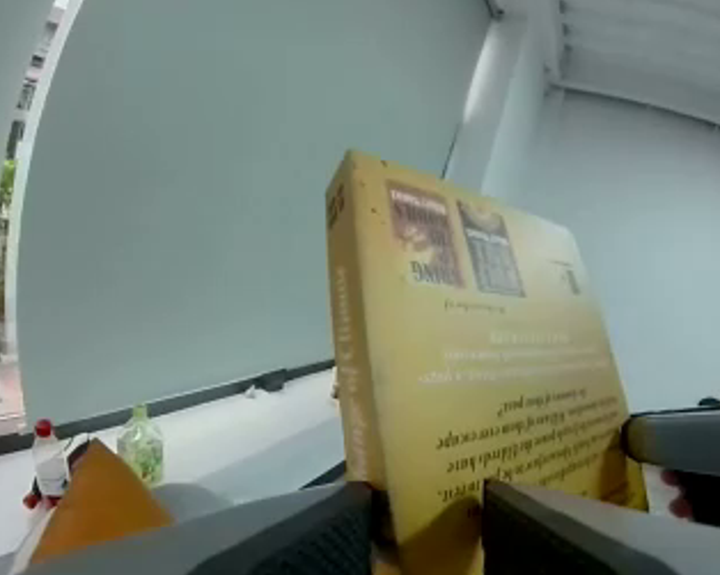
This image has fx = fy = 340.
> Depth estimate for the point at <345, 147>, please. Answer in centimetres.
117 centimetres.
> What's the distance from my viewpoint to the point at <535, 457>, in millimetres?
101 millimetres.
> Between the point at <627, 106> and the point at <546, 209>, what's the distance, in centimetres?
107 centimetres.
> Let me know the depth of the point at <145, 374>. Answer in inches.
32 inches.
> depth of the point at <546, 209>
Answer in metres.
2.39 metres.
